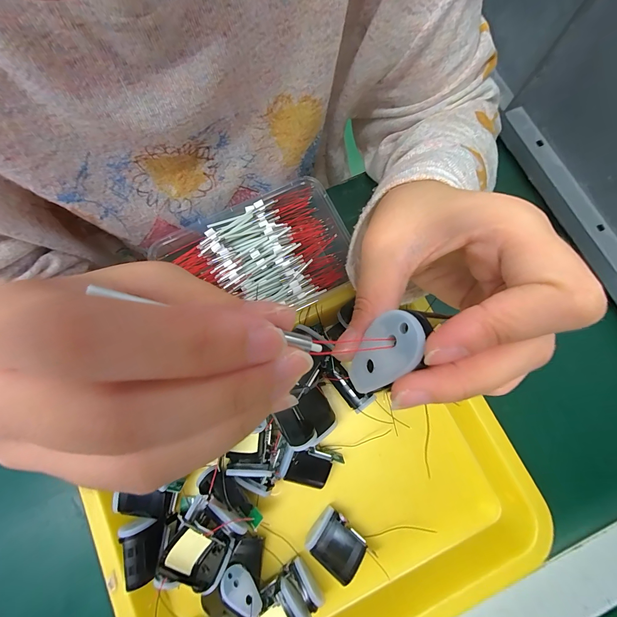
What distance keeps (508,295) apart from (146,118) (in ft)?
0.688

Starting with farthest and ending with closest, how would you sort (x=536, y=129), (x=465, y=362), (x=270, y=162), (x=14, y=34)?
(x=536, y=129) > (x=270, y=162) > (x=14, y=34) > (x=465, y=362)

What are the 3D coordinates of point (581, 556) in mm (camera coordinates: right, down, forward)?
(231, 210, 261)

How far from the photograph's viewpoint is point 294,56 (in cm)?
19.8

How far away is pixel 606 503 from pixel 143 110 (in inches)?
18.39

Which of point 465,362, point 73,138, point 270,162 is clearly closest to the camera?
point 465,362

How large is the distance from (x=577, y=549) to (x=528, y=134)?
1.282 feet

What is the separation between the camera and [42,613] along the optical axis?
0.261m

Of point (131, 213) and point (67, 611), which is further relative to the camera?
point (67, 611)

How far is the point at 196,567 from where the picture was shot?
23.0 centimetres

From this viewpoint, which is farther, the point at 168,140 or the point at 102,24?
the point at 168,140

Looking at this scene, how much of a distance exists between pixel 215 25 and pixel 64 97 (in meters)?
0.087

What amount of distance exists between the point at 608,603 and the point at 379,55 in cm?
46.3

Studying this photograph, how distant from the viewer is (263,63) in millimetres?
194

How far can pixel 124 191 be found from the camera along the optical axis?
21.9cm

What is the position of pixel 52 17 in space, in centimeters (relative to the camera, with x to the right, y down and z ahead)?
(-11.3, -12.8, 13.6)

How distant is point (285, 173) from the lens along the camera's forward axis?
0.274 m

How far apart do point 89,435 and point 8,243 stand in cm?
21.4

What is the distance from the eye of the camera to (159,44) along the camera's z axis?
0.513 feet

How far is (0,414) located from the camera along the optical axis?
7.0 cm

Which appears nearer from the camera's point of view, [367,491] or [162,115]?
[162,115]

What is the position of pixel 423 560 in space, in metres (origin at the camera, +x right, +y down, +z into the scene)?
(0.093, 0.203, 0.248)

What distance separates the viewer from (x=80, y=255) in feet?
0.807
